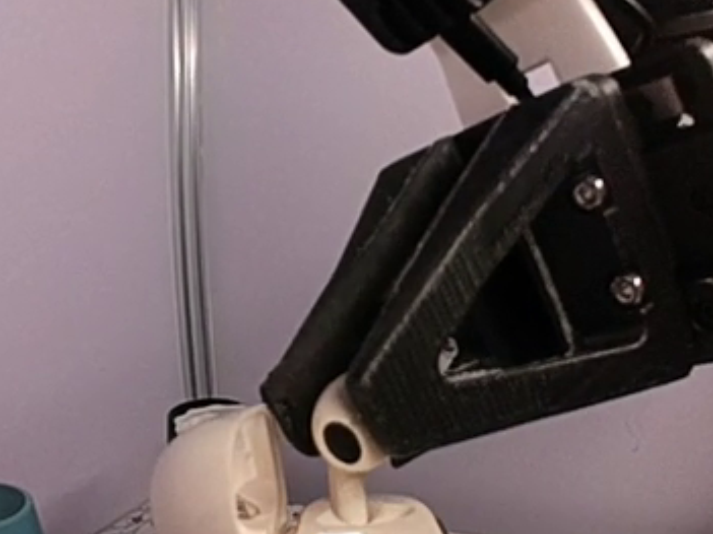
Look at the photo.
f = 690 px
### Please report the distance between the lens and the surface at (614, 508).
About 74.0 cm from the camera.

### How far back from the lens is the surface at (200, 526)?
Around 7.4 cm.

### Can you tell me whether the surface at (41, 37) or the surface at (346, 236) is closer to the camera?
Looks like the surface at (41, 37).

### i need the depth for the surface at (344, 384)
The depth is 10.6 cm.

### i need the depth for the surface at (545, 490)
77.2 cm from the camera.

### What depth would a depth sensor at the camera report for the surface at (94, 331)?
I'd say 77.1 cm.

